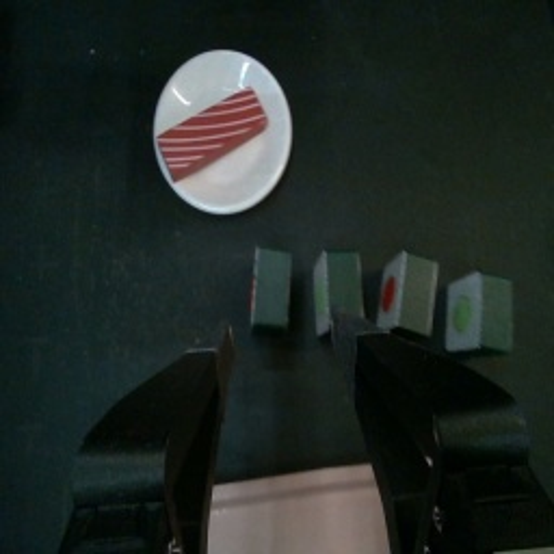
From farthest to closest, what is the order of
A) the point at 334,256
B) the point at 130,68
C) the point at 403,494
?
the point at 130,68 → the point at 334,256 → the point at 403,494

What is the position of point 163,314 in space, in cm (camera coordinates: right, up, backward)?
(-7.9, -1.8, -23.3)

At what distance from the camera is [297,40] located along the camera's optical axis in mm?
274

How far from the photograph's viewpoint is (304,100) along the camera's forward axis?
0.874ft

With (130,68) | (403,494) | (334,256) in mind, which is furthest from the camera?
(130,68)

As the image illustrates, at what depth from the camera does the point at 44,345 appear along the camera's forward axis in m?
0.225

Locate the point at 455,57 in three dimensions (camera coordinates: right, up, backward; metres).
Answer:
(0.150, 0.141, -0.283)

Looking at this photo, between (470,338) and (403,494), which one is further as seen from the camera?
(470,338)

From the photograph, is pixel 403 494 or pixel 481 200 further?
pixel 481 200

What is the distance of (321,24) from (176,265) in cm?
18.9

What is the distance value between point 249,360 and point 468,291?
14.9 cm

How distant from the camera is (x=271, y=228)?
24.8 centimetres

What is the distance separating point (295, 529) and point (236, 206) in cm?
16.6

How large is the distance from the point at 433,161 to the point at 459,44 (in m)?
0.088

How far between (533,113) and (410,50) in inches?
4.31

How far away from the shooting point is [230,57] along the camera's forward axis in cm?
26.1

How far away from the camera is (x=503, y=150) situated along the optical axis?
27.2 centimetres

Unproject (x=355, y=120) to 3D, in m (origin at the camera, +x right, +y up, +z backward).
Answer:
(0.062, 0.095, -0.267)

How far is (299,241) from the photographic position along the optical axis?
0.248m

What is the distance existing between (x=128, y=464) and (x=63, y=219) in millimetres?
217

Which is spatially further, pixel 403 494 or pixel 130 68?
pixel 130 68

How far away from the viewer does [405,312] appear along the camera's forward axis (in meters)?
0.205

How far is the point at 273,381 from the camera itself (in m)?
0.232
